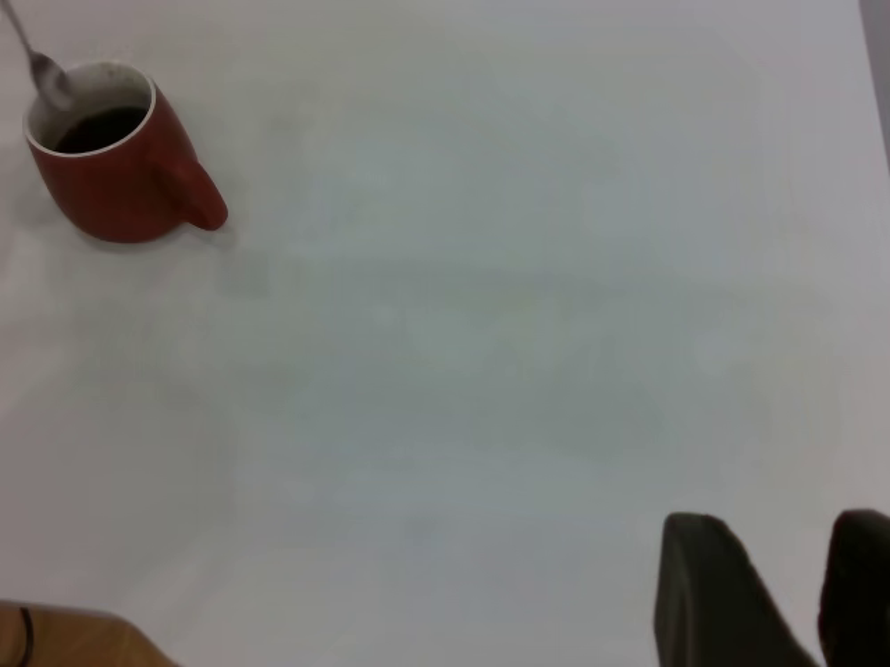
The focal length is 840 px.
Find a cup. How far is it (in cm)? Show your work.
Location: (118, 168)
Opposite edges: (53, 198), (182, 127)
Apparent span = sqrt((182 - 53)**2 + (198 - 127)**2) = 147 px
Physical span ~ 9.3 cm
Depth = focal length * physical span / apparent span = 840 * 9.3 / 147 = 53.1 cm
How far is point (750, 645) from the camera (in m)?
0.089
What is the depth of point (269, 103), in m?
0.640
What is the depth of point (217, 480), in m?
0.497
